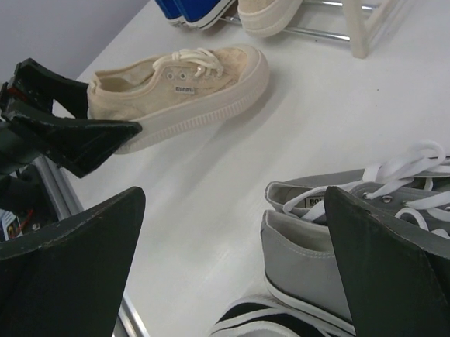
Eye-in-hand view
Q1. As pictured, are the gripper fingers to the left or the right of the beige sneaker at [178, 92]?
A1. right

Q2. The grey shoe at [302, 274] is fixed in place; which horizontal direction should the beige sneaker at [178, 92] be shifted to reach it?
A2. right

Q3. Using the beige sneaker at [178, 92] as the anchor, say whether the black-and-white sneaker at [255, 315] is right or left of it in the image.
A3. right

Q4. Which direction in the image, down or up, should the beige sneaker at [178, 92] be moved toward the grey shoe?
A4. down

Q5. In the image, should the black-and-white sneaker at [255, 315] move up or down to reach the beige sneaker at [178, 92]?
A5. up

